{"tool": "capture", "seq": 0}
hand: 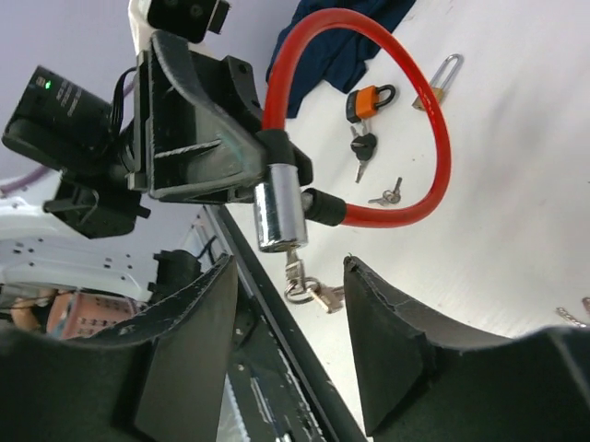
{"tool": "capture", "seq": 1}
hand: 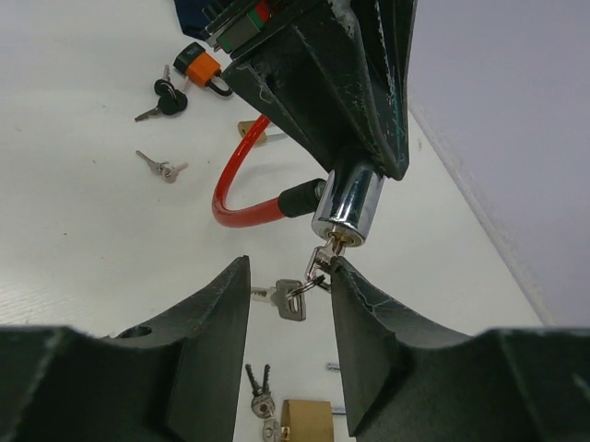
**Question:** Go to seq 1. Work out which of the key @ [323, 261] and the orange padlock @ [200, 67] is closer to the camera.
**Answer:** key

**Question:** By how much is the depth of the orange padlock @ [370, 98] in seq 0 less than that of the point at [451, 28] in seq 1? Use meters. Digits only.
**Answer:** 0.101

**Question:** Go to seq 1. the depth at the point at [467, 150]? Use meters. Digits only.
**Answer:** 0.615

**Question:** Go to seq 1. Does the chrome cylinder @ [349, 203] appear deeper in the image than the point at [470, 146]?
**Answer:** No.

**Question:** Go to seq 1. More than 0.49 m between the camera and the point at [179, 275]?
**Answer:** No.

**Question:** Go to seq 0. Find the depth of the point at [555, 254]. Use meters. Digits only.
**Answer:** 0.280

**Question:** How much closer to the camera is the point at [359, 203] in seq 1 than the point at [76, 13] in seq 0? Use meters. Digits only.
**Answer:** 0.455

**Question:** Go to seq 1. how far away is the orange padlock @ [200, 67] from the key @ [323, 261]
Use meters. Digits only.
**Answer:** 0.365

